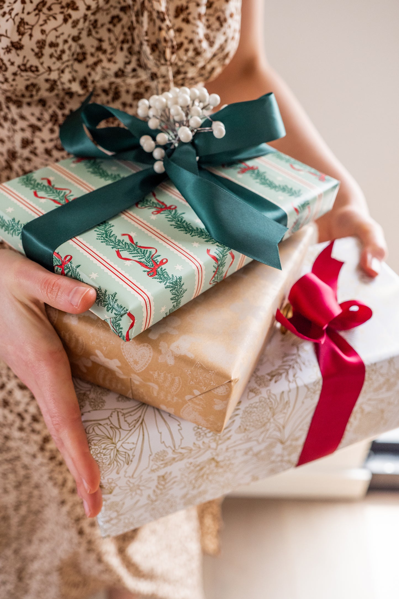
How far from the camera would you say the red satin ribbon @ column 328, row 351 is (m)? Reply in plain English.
In camera coordinates, the red satin ribbon @ column 328, row 351 has a depth of 0.390 m.
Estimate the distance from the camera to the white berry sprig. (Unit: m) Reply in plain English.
The camera is separated from the white berry sprig by 0.375 m.
